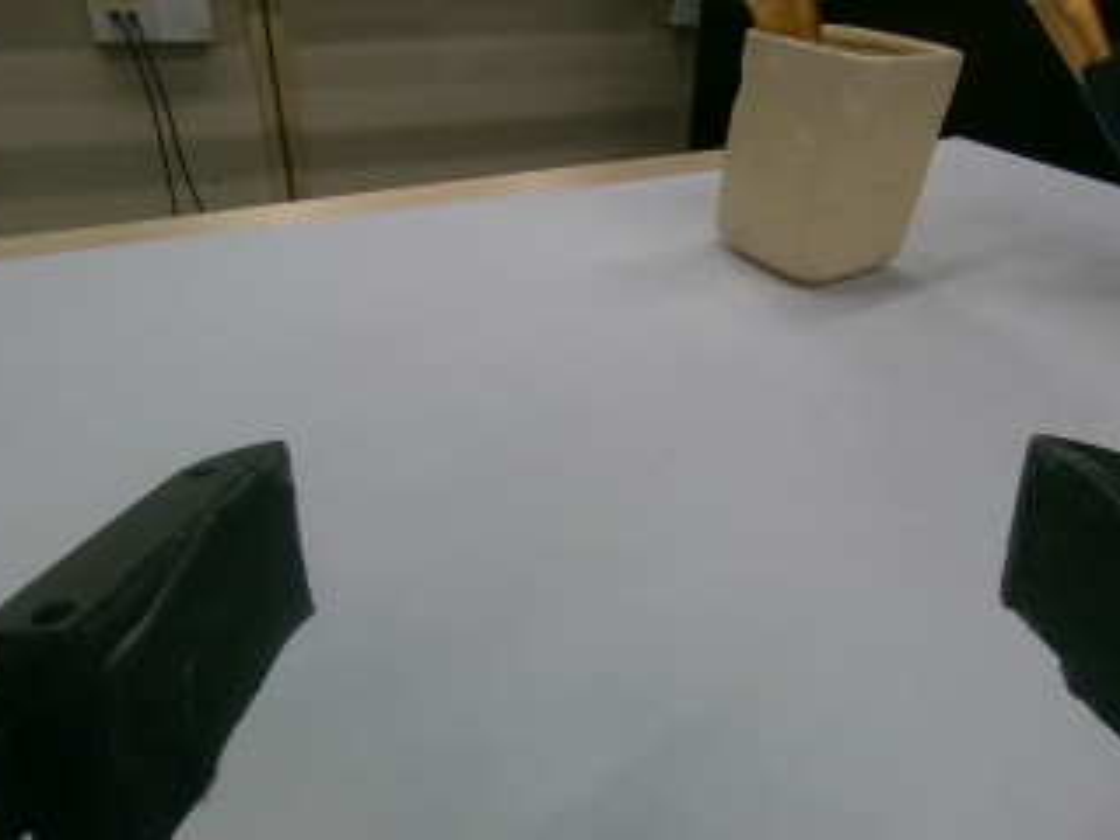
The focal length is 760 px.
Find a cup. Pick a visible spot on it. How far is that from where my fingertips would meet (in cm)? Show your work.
Where the fingertips would meet: at (647, 464), depth ≈ 11.2 cm
Cup: at (841, 103), depth ≈ 33.0 cm
Ahead = object depth − fingertip depth = 33.0 − 11.2 = 21.8 cm
Right of the fingertips ≈ 10.6 cm
Down from the fingertips ≈ -14.5 cm
Distance = √(ahead² + right² + down²) = √(21.8² + 10.6² + (-14.5)²) = 28.2 cm
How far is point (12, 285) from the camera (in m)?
0.329
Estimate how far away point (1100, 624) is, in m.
0.079
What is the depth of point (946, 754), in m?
0.176
